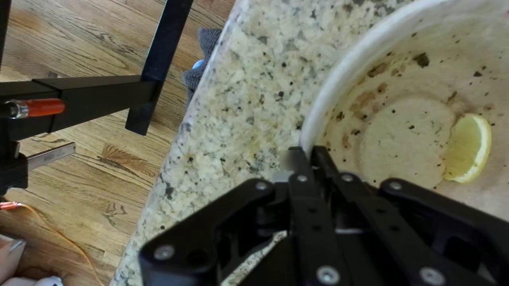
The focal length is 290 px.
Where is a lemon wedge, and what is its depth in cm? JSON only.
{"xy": [469, 148], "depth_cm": 20.6}
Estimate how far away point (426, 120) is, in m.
0.210
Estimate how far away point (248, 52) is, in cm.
22.4
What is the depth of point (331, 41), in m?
0.223
